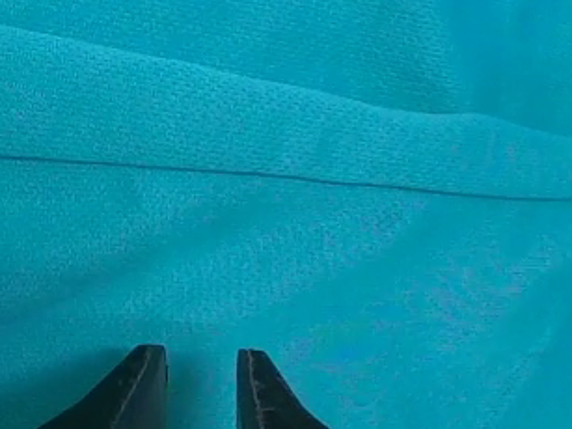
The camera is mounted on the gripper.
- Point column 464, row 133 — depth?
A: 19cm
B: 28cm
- A
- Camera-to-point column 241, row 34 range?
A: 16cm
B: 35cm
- A
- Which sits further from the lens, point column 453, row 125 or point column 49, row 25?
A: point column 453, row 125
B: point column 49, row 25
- A
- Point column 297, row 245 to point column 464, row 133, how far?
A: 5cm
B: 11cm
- A
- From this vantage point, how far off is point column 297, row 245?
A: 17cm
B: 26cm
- A
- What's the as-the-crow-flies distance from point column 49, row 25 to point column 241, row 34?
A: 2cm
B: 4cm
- B
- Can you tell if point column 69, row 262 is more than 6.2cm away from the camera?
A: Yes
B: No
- A
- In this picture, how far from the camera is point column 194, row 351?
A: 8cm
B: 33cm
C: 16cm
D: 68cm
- C
